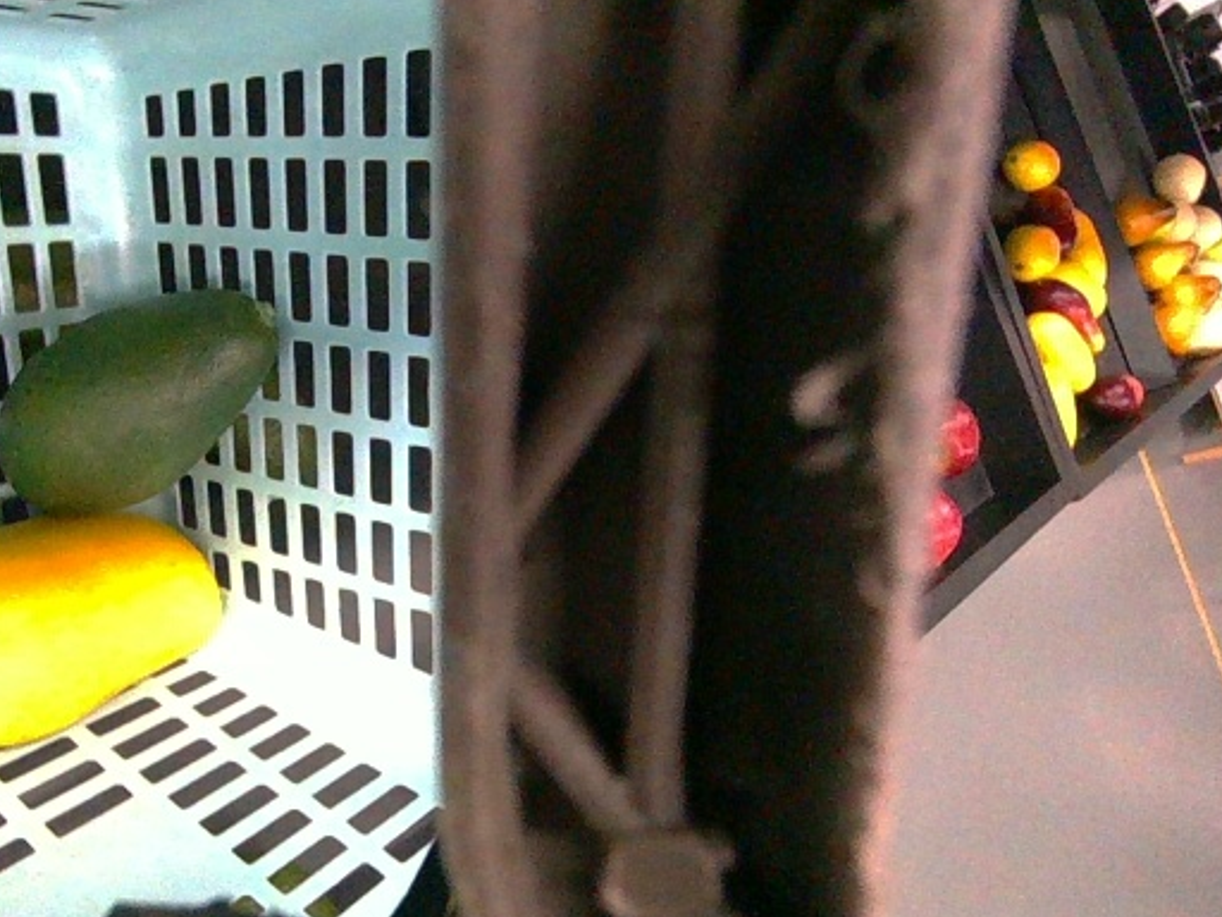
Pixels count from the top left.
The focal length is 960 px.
1. In top-left-origin pixel coordinates, is the y of the mango minus the y of the avocado positive or negative? Answer in JSON.
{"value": "positive"}
2. If only the right half of the picture were kept, would the avocado be cropped out? Answer in JSON.
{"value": "yes"}
